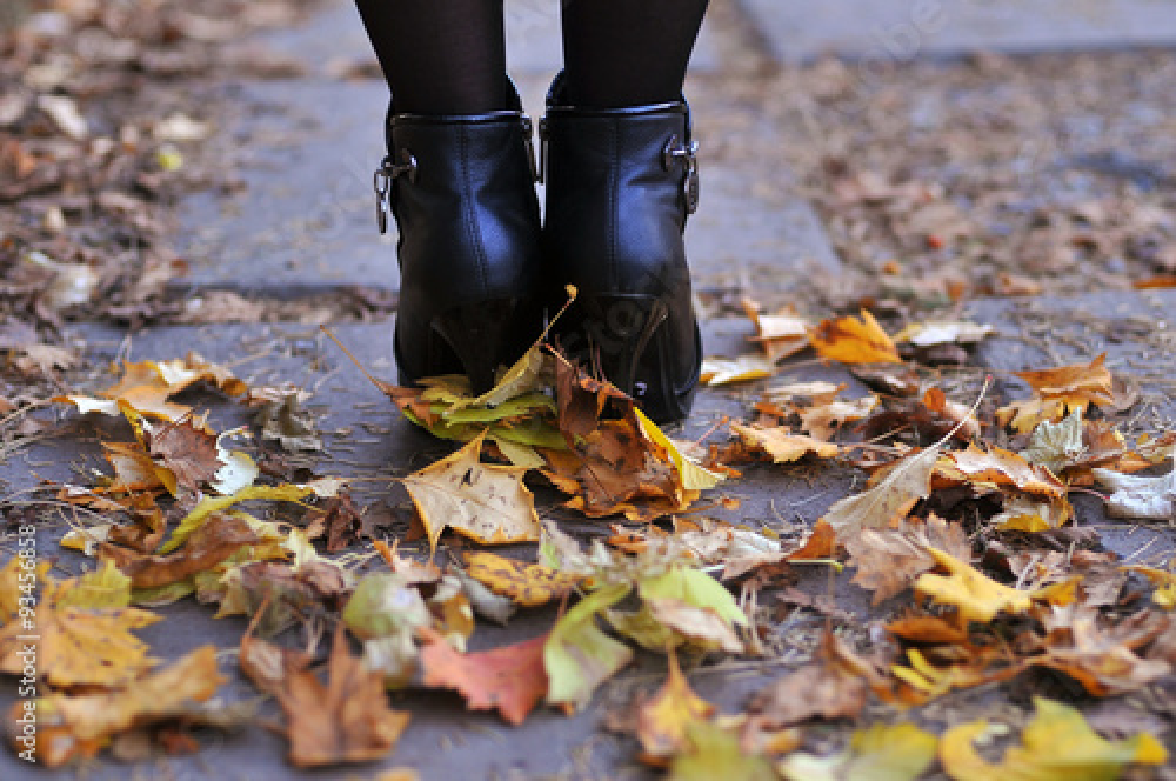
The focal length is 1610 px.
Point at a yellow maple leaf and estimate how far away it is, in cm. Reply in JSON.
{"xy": [473, 499], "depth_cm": 90.0}
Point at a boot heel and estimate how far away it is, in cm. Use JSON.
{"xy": [622, 337], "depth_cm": 93.7}
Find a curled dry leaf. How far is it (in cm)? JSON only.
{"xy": [121, 709], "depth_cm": 74.9}
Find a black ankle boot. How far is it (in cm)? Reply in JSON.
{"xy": [624, 245], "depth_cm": 91.2}
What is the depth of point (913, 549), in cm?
84.3
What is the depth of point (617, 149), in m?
0.914
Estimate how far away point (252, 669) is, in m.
0.784
